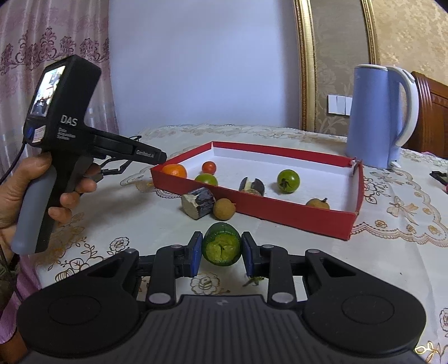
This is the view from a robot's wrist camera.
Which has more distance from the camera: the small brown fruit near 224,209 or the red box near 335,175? The red box
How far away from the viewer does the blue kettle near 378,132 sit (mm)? 351 millimetres
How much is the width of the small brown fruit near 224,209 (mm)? 26 millimetres
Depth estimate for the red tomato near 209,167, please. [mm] 373 millimetres
